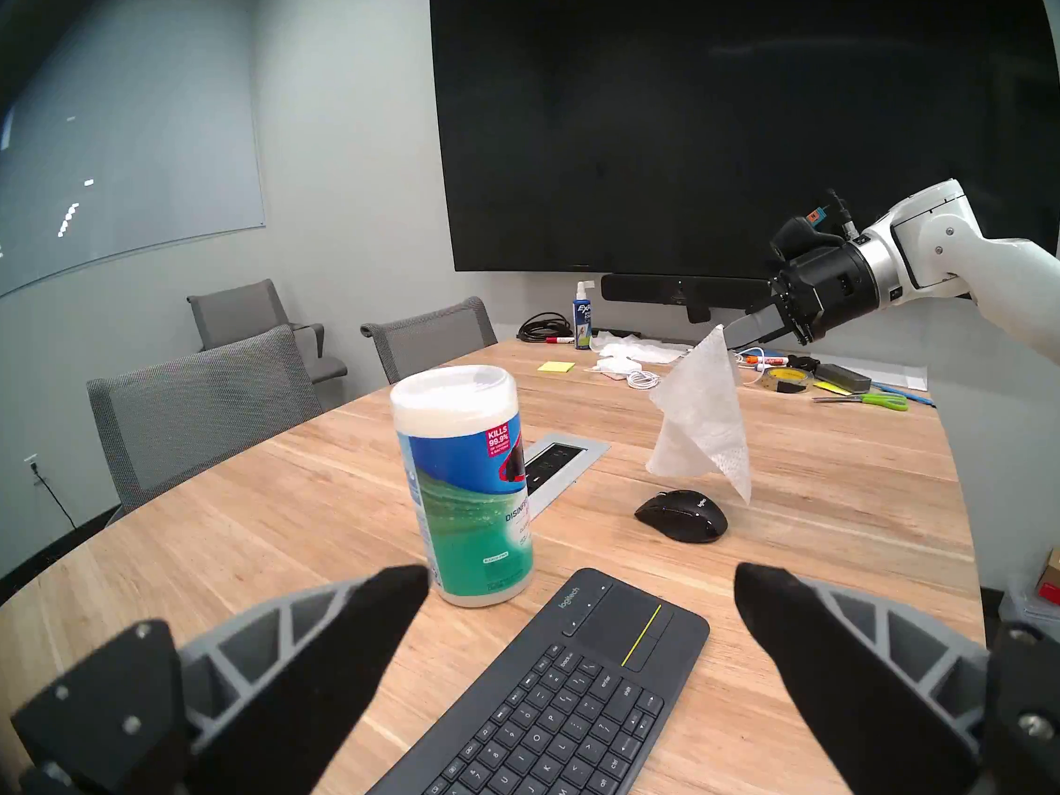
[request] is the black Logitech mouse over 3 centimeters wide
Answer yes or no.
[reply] yes
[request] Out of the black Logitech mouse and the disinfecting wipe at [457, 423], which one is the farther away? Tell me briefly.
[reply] That would be the black Logitech mouse.
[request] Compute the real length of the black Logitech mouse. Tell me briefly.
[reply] It's 8.9 centimeters long.
